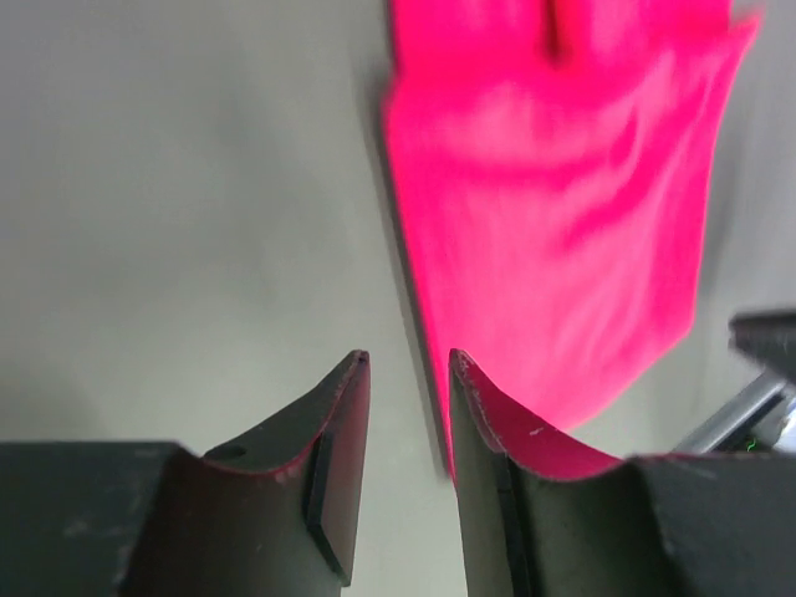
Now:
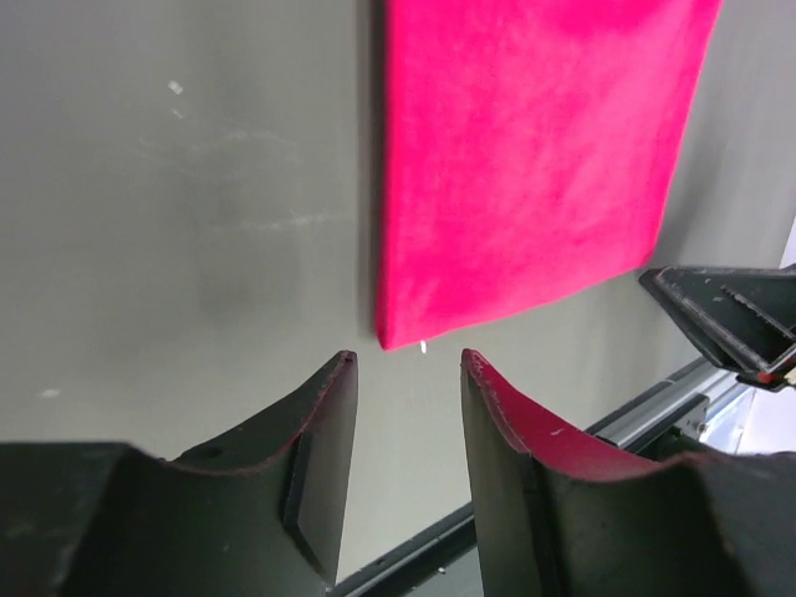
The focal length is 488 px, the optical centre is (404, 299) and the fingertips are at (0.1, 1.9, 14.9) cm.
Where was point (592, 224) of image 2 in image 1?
[618, 346]
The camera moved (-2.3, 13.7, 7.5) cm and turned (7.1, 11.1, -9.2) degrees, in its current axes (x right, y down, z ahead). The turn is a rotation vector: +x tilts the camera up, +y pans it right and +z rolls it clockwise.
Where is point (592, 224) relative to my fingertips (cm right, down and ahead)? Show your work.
Same point in image 1: (618, 346)
Lens distortion: small
With the camera's turn undone = (618, 346) rotated by (-7.1, -11.1, 9.2) degrees = (502, 428)
Parallax in y = 428 − 224 = 204 px
Pixels from centre = 428 − 299 = 129 px
Depth = (focal length × move down − pixels from centre × move ahead) ÷ parallax = (488 × 13.7 − 129 × 7.5) ÷ 204 = (6685.6 − 967.5) ÷ 204 = 5718.1 ÷ 204 = 28.0 cm
Right of the camera = (x − centre x) × depth ÷ focal length = (592 − 404) × 28.0 ÷ 488 = 10.8 cm
Down from the camera = (y − centre y) × depth ÷ focal length = (224 − 299) × 28.0 ÷ 488 = -4.3 cm
Offset = (right, down, depth) − fingertips = (10.8, -4.3, 28.0) − (0.1, 1.9, 14.9) = (10.7, -6.2, 13.1) cm
Between the fingers? no
